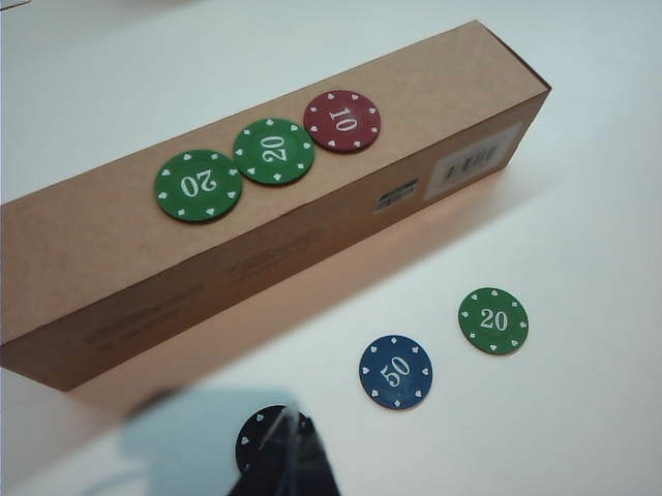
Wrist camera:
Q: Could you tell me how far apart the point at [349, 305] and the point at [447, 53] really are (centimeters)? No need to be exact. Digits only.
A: 15
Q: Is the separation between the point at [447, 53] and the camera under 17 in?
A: Yes
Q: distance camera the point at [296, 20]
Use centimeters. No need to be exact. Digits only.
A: 37
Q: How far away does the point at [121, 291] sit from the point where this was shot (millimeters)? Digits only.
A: 193
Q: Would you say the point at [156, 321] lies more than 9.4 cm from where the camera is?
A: Yes
